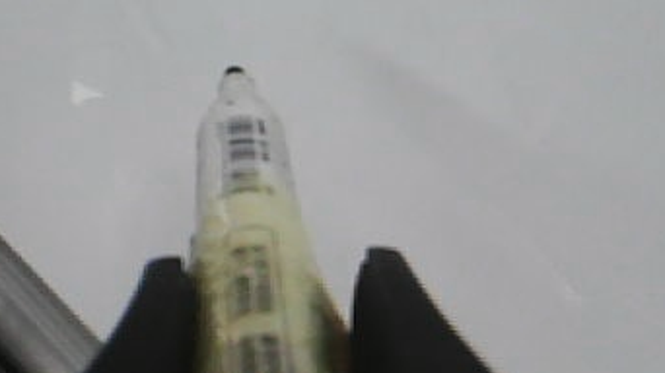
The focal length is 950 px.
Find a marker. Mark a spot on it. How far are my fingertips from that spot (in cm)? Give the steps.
Where the fingertips would meet: pixel (283, 329), depth ≈ 11.7 cm
Marker: pixel (273, 344), depth ≈ 9.6 cm
Forward = object depth - fingertip depth = 9.6 - 11.7 = -2.1 cm
Right of the fingertips ≈ -0.1 cm
Down from the fingertips ≈ -0.4 cm
Total distance = sqrt(forward^2 + right^2 + down^2) = sqrt((-2.1)^2 + (-0.1)^2 + (-0.4)^2) = 2.1 cm
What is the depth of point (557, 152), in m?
0.229
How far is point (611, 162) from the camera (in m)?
0.224
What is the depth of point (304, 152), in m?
0.255
